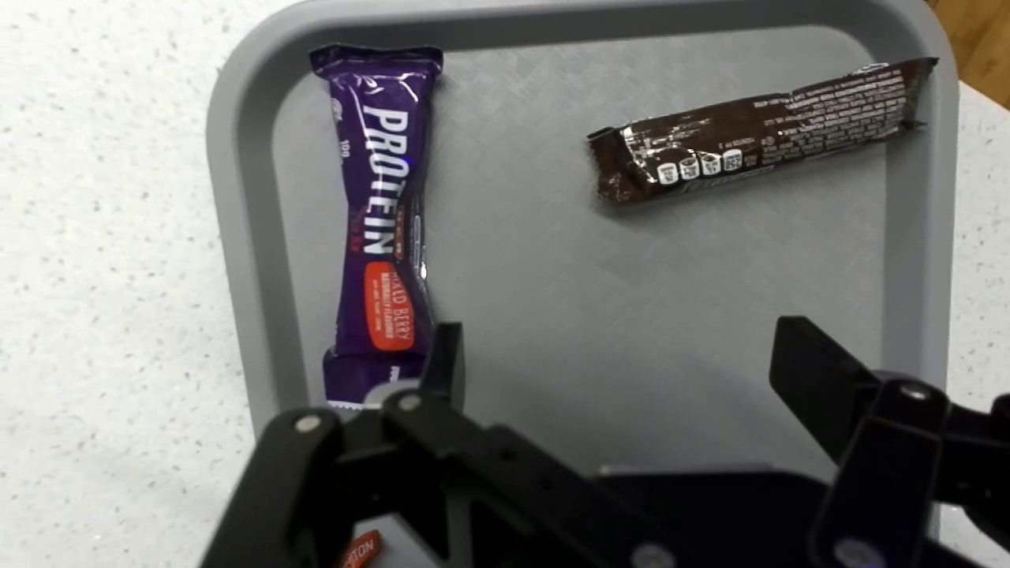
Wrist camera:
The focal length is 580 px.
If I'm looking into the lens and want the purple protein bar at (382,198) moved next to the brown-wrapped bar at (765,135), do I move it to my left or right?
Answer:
Left.
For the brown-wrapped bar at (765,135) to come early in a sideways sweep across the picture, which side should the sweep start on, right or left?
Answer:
Right.
